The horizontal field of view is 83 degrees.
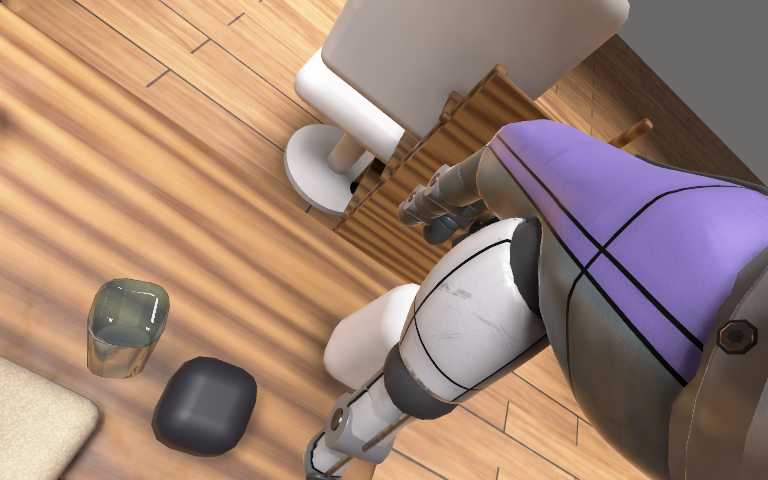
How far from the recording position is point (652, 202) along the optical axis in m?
0.066

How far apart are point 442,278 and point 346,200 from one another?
1636mm

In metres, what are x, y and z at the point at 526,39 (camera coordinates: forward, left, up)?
(0.887, -0.292, 0.411)

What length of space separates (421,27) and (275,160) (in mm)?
891

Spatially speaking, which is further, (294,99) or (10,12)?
(294,99)

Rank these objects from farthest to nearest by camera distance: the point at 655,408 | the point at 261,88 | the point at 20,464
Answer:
1. the point at 261,88
2. the point at 20,464
3. the point at 655,408

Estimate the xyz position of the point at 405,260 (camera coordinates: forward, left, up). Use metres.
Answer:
(1.382, -0.069, -0.066)

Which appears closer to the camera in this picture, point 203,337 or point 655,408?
point 655,408

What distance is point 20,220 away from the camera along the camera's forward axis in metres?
0.477

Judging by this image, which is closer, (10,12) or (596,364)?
(596,364)

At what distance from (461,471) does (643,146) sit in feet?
11.359

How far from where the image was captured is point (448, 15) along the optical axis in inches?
35.55

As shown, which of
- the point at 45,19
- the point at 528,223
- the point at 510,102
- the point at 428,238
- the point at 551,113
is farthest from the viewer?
the point at 45,19

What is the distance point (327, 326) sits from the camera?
61.8 cm

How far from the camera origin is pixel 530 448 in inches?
68.10

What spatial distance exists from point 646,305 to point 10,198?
0.620 m

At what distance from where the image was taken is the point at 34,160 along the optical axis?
509 millimetres

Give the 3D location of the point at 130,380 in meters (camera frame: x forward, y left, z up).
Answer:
(0.469, 0.275, -0.152)

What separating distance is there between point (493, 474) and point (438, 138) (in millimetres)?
1273

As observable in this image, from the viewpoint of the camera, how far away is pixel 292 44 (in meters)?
1.982

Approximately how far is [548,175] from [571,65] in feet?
3.131

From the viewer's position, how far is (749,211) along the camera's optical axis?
0.060 meters

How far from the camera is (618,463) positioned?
6.434ft
